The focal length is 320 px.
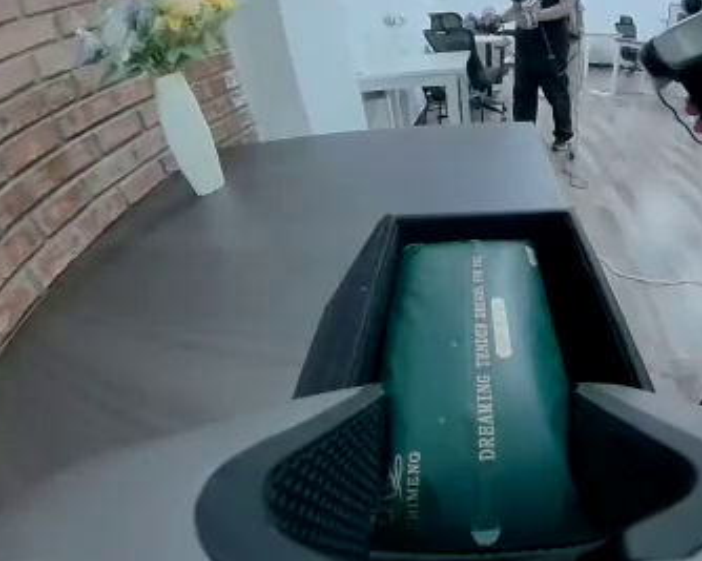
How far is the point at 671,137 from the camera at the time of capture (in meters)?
1.574

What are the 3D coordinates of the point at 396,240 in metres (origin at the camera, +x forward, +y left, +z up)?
(0.184, -0.025, 0.023)

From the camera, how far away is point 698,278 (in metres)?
0.779

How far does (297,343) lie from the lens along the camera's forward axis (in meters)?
0.271

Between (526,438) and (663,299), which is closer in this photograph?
(526,438)

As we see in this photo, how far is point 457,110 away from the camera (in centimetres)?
123.1

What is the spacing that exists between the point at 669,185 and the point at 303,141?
2.074m

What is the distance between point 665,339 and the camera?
28.04 inches

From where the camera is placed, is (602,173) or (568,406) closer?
(568,406)

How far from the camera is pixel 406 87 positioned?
3.907 feet

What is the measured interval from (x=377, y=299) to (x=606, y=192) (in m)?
1.904

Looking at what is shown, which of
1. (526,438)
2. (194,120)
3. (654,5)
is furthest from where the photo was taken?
(654,5)

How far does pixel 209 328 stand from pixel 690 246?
175.9cm

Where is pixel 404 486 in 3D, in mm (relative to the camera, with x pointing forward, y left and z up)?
(82, -11, -58)

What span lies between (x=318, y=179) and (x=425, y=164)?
0.547 ft

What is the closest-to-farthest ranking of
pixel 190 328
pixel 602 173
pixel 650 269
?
pixel 190 328 → pixel 650 269 → pixel 602 173

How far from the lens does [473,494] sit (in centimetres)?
7.3

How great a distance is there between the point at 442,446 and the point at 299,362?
7.33 inches

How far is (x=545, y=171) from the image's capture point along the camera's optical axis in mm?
357

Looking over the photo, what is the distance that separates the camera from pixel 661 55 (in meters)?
0.086

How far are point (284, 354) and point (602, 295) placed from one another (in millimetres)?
231

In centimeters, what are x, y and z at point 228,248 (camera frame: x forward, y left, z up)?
(40.9, 15.3, 3.6)

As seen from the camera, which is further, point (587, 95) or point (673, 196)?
point (587, 95)
